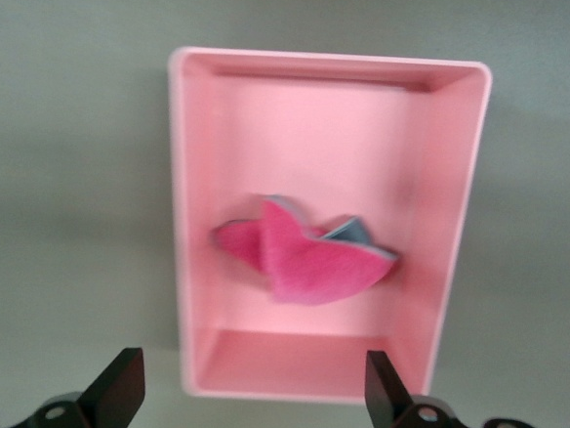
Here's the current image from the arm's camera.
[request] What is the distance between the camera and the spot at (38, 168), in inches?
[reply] 16.2
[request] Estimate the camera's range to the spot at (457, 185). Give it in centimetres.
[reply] 33.2
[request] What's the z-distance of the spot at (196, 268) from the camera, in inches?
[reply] 14.5
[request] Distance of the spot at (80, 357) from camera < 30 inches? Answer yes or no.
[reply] Yes
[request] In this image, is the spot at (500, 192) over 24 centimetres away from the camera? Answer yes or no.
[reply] Yes
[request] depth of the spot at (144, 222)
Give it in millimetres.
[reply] 430
